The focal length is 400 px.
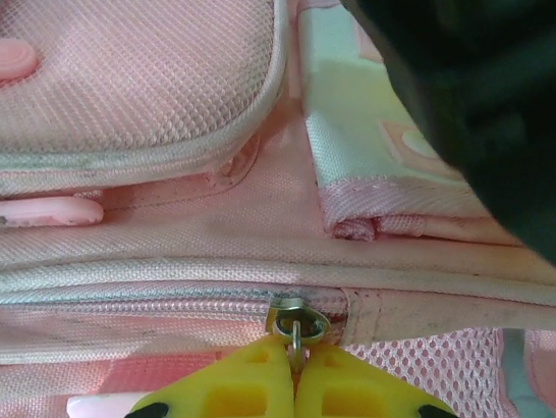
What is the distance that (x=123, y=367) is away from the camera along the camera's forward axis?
0.102m

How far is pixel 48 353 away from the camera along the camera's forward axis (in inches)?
3.87

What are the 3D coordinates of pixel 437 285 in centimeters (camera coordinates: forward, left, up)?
(9.6, -3.9, -1.9)

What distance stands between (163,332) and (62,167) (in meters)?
0.045

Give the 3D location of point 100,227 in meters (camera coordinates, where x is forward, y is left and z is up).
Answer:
(0.101, 0.044, -0.005)

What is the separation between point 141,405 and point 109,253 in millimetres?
41

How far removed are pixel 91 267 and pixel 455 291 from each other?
8.8 cm

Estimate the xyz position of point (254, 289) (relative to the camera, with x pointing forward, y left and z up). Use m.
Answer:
(0.094, 0.006, -0.019)

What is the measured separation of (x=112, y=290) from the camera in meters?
0.094

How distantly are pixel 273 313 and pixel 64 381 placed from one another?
0.194ft

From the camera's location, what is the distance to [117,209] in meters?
0.106

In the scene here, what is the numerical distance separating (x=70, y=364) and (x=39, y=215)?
0.128 feet

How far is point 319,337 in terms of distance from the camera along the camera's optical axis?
0.294ft

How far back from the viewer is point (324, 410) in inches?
2.68

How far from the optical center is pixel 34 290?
9.4 cm

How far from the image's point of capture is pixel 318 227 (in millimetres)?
103

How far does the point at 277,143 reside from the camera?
0.389 feet

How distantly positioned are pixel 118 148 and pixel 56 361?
0.055 m
